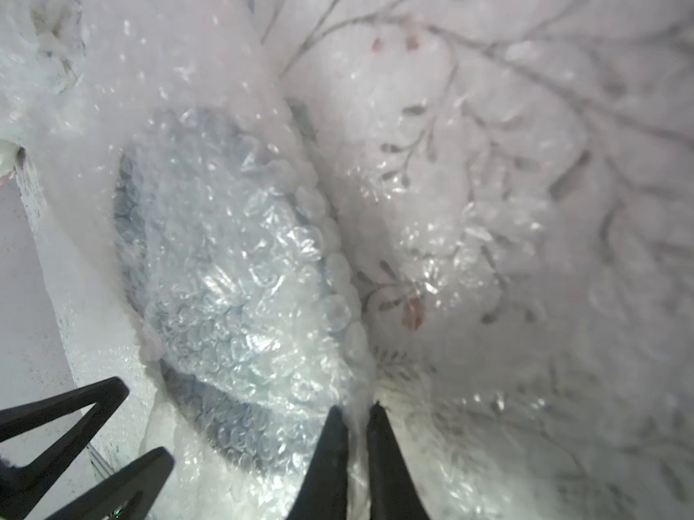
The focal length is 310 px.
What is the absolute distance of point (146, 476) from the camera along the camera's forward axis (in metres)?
0.148

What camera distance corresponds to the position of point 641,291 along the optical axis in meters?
0.061

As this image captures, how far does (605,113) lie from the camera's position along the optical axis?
0.194 feet

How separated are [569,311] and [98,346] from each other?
0.524 meters

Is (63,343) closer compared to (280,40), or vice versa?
(280,40)

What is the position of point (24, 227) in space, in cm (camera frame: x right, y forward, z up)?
(-64.9, 63.6, 6.2)

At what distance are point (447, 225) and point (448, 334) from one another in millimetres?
31

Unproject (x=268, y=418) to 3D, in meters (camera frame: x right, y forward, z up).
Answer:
(-0.032, 0.128, -0.060)

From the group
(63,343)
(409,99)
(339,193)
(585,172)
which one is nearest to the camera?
(585,172)

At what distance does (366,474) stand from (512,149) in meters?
0.093

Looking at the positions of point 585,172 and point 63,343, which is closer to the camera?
point 585,172

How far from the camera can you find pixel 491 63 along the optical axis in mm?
70

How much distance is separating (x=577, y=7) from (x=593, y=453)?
0.094 meters

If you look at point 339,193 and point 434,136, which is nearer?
point 434,136

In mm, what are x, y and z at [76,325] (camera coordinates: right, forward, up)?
(-420, 492, -95)

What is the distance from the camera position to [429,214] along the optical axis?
87mm

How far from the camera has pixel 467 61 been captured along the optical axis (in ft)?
0.239

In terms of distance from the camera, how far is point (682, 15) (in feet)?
0.164

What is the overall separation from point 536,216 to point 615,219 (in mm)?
15

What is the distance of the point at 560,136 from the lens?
6.4 centimetres

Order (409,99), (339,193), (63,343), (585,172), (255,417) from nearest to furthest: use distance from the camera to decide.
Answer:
(585,172) < (409,99) < (339,193) < (255,417) < (63,343)

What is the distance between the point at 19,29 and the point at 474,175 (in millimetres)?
300

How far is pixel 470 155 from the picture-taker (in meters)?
0.077
